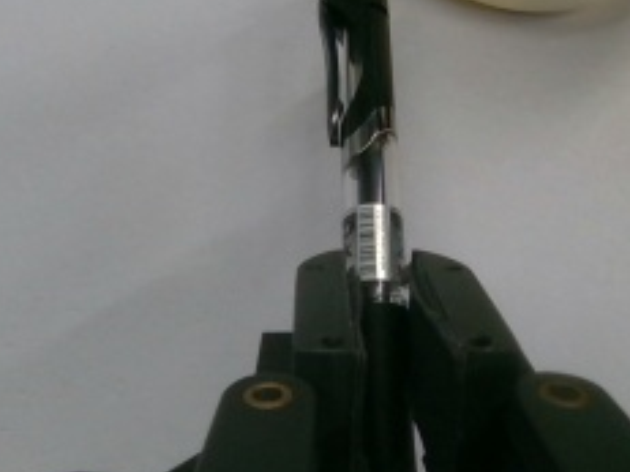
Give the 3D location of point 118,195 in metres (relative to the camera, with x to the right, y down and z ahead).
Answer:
(-0.049, -0.010, 0.150)

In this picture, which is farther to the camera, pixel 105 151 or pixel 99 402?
pixel 105 151

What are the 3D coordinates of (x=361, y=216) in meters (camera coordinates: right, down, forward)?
(0.007, -0.003, 0.096)

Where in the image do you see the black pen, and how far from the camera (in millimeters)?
(364, 91), 107 millimeters

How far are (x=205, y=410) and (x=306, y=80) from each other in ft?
0.309

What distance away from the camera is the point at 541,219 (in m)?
0.158

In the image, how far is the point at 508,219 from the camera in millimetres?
157

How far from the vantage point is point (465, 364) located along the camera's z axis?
71mm

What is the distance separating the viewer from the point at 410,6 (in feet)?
0.605

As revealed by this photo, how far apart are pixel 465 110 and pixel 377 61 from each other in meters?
0.068

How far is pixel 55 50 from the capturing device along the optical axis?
0.166 meters

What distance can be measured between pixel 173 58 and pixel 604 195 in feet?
0.411

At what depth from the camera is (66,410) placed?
0.128 m

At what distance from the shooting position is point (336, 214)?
15.3 cm

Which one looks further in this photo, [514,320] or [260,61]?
[260,61]

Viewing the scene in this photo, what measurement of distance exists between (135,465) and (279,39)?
0.121m

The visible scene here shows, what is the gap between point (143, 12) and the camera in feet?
0.570
